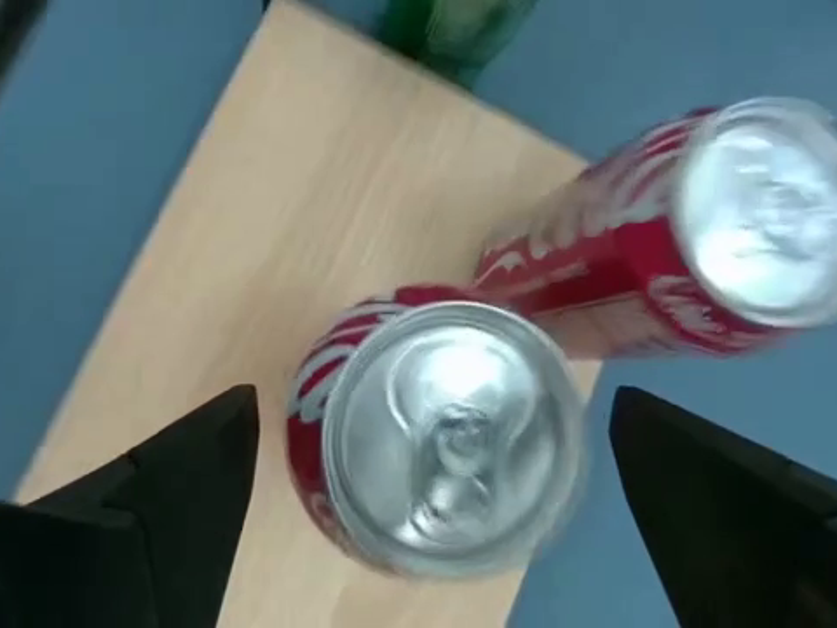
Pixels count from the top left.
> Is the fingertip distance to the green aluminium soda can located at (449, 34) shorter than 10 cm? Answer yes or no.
no
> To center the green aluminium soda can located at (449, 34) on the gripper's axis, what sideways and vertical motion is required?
1.4 cm right; 8.4 cm up
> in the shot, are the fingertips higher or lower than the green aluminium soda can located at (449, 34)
lower
